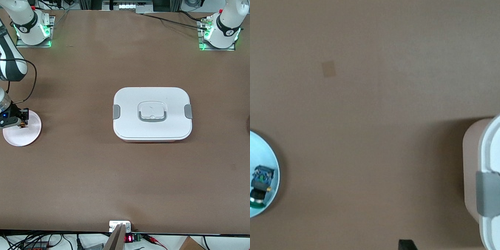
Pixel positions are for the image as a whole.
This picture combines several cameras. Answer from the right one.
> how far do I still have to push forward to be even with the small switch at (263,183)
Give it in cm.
37.9 cm
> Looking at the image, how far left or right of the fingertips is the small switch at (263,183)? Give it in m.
left: 0.125 m
